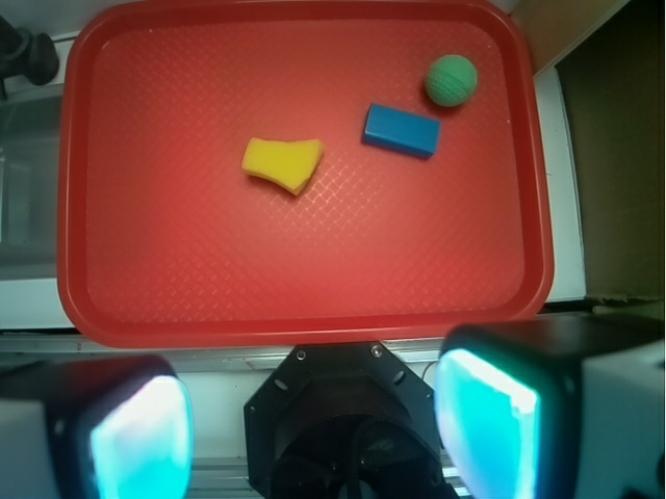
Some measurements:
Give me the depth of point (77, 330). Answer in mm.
282 mm
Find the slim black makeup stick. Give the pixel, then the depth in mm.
This photo doesn't show any slim black makeup stick.
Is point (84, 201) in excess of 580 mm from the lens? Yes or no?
no
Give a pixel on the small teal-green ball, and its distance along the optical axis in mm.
(451, 78), 268 mm
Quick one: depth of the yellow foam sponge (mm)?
270 mm
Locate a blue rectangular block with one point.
(401, 130)
